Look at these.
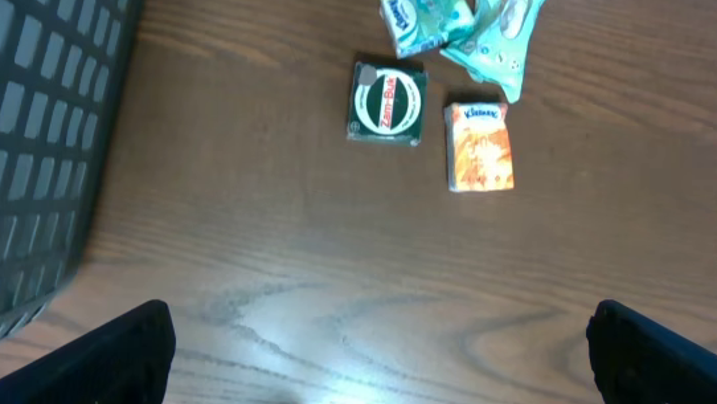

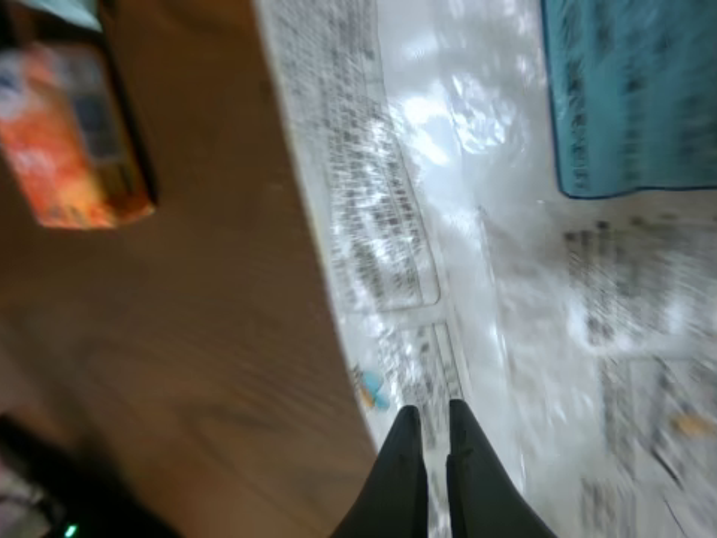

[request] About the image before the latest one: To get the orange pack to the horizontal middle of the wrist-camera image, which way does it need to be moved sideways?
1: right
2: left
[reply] 2
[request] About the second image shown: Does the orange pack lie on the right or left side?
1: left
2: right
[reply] 1
